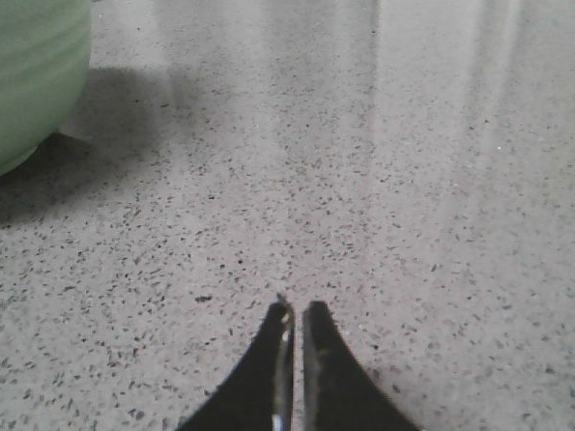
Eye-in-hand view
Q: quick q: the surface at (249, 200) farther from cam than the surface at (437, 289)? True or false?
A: true
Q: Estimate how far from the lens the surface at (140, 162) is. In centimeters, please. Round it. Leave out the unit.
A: 26
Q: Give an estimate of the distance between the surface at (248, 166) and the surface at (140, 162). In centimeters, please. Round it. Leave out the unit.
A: 6
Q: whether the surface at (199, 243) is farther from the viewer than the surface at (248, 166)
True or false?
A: false
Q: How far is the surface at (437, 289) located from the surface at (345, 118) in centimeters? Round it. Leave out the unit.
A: 14
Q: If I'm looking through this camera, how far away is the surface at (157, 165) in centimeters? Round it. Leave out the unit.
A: 26
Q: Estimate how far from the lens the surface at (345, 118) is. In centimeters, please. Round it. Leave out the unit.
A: 29
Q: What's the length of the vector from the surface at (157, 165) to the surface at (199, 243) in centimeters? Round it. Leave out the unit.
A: 7
